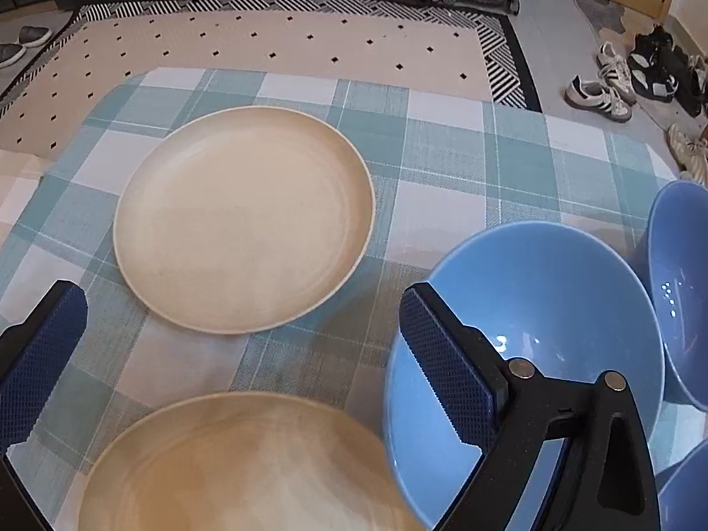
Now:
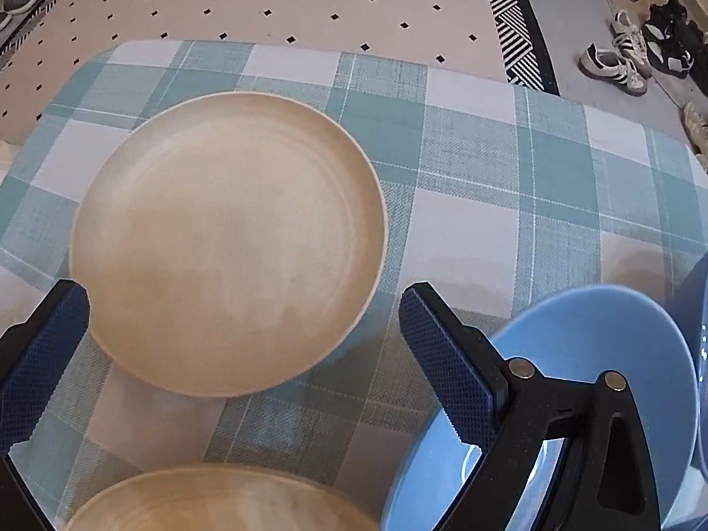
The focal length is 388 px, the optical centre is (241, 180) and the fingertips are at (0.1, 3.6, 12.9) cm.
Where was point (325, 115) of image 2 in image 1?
[327, 124]
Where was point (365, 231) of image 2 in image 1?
[358, 212]
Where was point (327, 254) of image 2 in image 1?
[326, 229]
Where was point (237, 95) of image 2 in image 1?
[254, 109]
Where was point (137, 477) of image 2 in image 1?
[161, 410]
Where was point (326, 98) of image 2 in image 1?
[326, 114]
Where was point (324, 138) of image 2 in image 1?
[326, 142]
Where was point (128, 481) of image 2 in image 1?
[152, 415]
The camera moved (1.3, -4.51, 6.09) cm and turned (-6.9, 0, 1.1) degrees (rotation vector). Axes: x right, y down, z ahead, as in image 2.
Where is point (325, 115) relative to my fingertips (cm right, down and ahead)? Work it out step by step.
Same point in image 1: (327, 124)
Lens distortion: small
With the camera's turn undone = (327, 124) rotated by (6.9, 0, -1.1) degrees = (328, 74)
Shift in y = 74 - 115 = -41 px
Pixels from centre = 74 - 180 = -106 px
Depth = (focal length · move down - pixels from centre · move ahead) / shift = (388 · (-4.51) - (-106) · 6.09) / (-41) = (-1749.88 - (-645.54)) / (-41) = -1104.34 / (-41) = 26.9 cm
Right of the camera = (x - centre x) · depth / focal length = (325 - 241) · 26.9 / 388 = 5.8 cm
Down from the camera = (y - centre y) · depth / focal length = (115 - 180) · 26.9 / 388 = -4.5 cm
Offset = (right, down, depth) - fingertips = (5.8, -4.5, 26.9) - (0.1, 3.6, 12.9) = (5.7, -8.1, 14.0) cm
Would closing now pinch that exact spot? no
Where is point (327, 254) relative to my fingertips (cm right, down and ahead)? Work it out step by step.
Same point in image 1: (326, 229)
Lens distortion: small
With the camera's turn undone = (326, 229) rotated by (6.9, 0, -1.1) degrees = (326, 180)
Shift in y = 180 - 254 = -74 px
Pixels from centre = 180 - 180 = 0 px
Depth = (focal length · move down - pixels from centre · move ahead) / shift = (388 · (-4.51) - 0 · 6.09) / (-74) = (-1749.88 - 0) / (-74) = -1749.88 / (-74) = 23.6 cm
Right of the camera ≈ 5.4 cm
Down from the camera ≈ 4.7 cm
Offset = (right, down, depth) - fingertips = (5.4, 4.7, 23.6) - (0.1, 3.6, 12.9) = (5.3, 1.1, 10.7) cm
Would closing now pinch that exact spot? no
